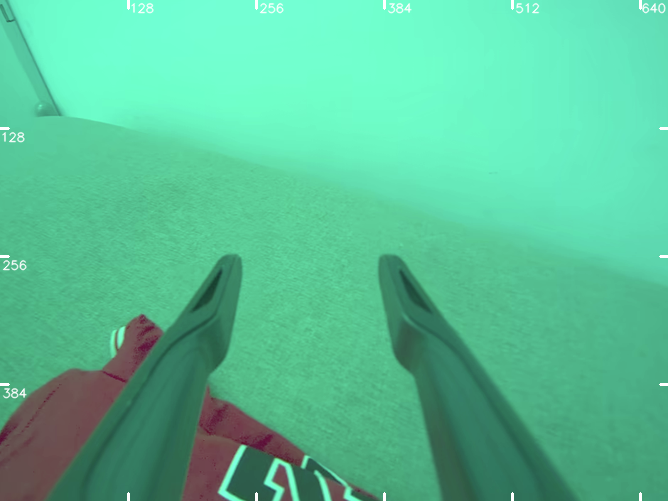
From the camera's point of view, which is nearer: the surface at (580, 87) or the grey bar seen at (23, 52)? The surface at (580, 87) is the nearer one.
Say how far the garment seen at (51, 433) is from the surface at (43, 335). It's about 9 centimetres.
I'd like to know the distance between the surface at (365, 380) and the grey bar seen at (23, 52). They're about 104 centimetres apart.
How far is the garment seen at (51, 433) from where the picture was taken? 19 centimetres.
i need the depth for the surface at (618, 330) Depth: 31 centimetres.
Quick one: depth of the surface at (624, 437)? Depth: 24 centimetres.
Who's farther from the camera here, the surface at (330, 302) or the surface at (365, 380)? That's the surface at (330, 302).
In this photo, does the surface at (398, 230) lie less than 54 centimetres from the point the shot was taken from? Yep.
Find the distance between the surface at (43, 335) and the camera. The camera is 25 centimetres from the surface at (43, 335).
